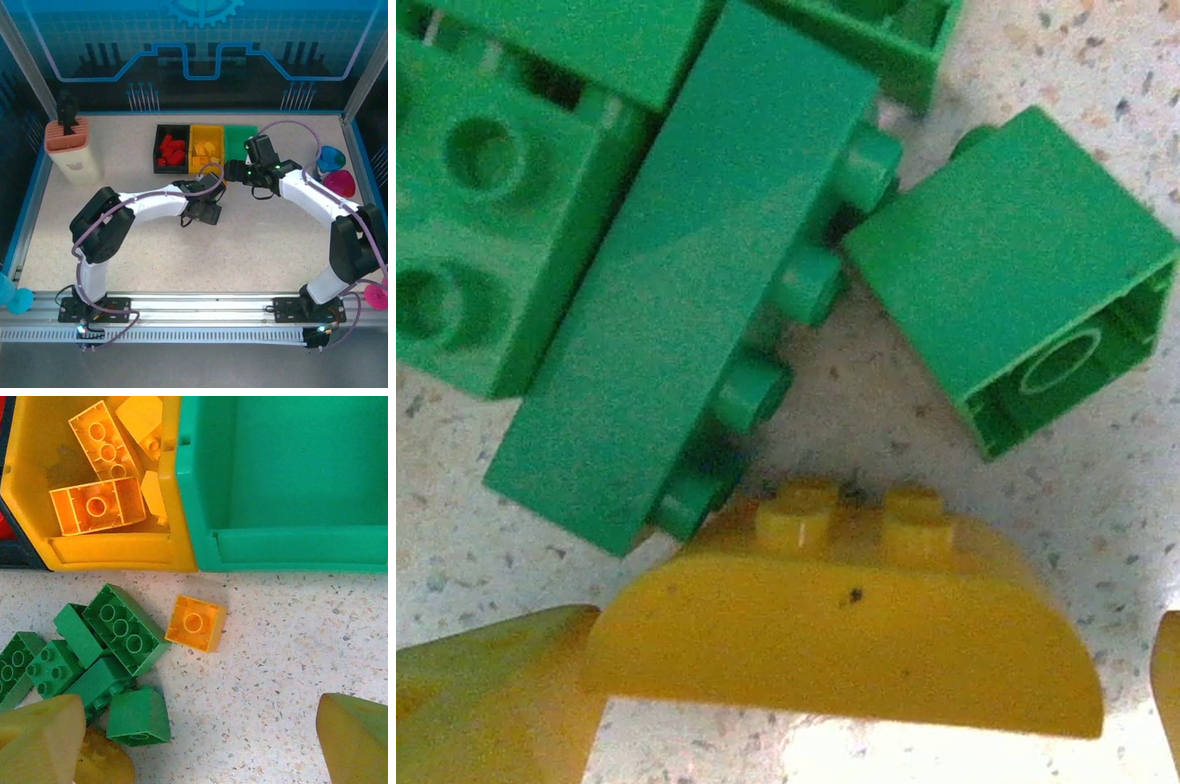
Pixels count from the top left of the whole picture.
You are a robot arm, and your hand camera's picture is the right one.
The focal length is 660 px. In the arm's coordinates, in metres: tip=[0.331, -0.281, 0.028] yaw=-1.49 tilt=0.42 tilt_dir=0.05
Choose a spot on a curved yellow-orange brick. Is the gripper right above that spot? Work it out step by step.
Curved yellow-orange brick: pixel (834, 667)
Spot straight below the gripper: (878, 644)
Offset right in the image ≈ -0.005 m
Offset up in the image ≈ 0.003 m
Image right, in the arm's axes = (cos(yaw), sin(yaw)) = (cos(-1.49), sin(-1.49)) = (0.081, -0.997)
Image up, in the arm's axes = (-sin(yaw), cos(yaw)) = (0.997, 0.081)
Move = offset right × image right + offset up × image up = -0.005 × (0.081, -0.997) + 0.003 × (0.997, 0.081) = (0.003, 0.005) m
New position = tip + move = (0.331, -0.281) + (0.003, 0.005) = (0.334, -0.276) m
Distance to move = √(0.003² + 0.005²) = 0.006 m
Lined up (within 0.02 m)? 0.006 < 0.02, so yes
